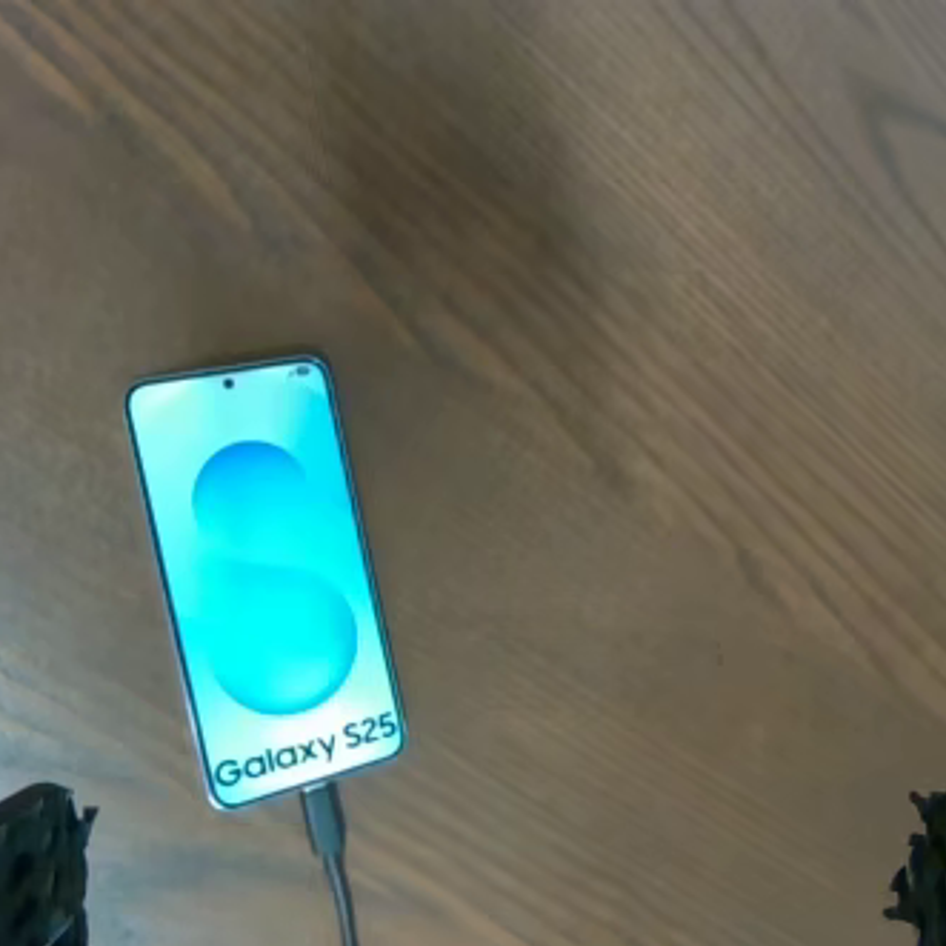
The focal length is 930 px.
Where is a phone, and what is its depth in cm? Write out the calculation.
Pixel: (238, 432)
Endpoints: (223, 370), (311, 784)
Apparent span = √((311 − 223)² + (784 − 370)²) = 423 px
Real span ≈ 14.3 cm
Depth = focal length × real span / apparent span = 930 × 14.3 / 423 = 31.4 cm
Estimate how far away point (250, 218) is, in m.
0.327
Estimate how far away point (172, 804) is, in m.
0.307
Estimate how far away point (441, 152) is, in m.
0.360
